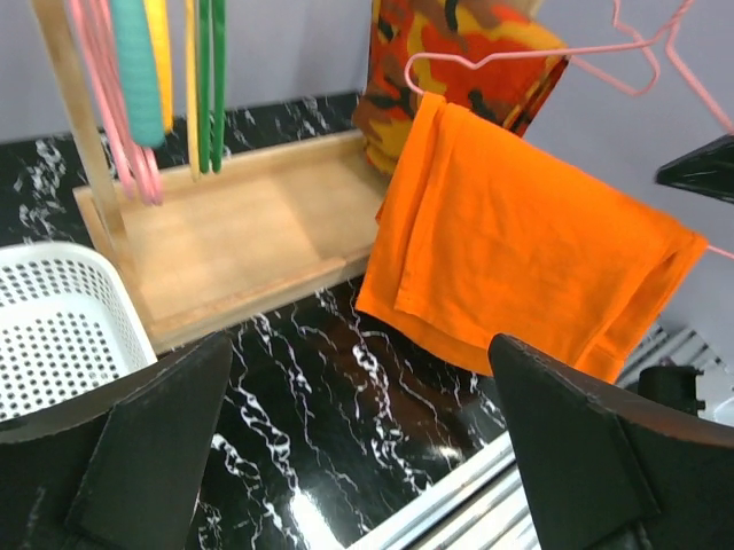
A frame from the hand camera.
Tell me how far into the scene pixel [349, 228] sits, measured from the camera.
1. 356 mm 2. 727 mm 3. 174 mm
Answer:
2.
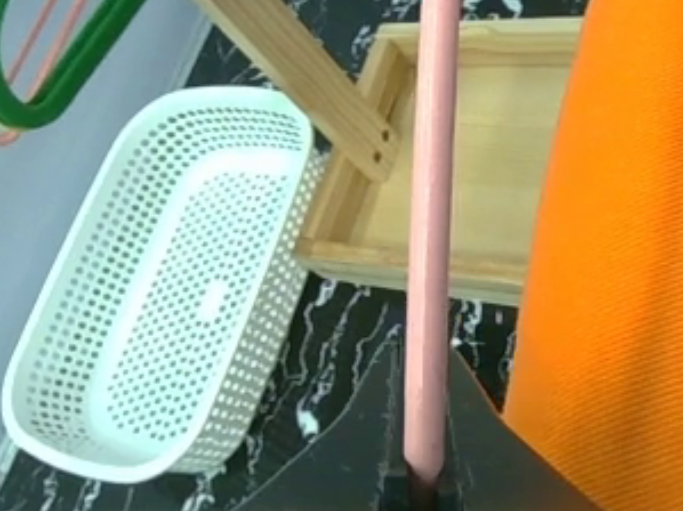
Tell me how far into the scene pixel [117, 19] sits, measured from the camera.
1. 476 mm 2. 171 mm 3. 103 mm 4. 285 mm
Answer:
1.
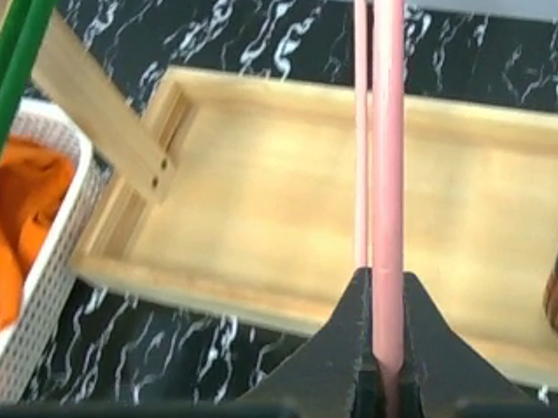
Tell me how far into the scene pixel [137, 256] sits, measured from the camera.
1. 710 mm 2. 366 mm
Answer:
1.
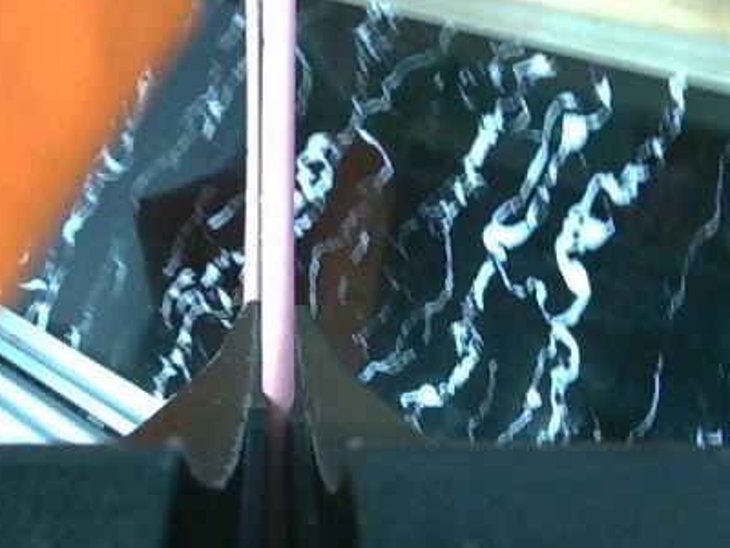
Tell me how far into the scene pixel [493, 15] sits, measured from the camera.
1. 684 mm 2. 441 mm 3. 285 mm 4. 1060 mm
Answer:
2.
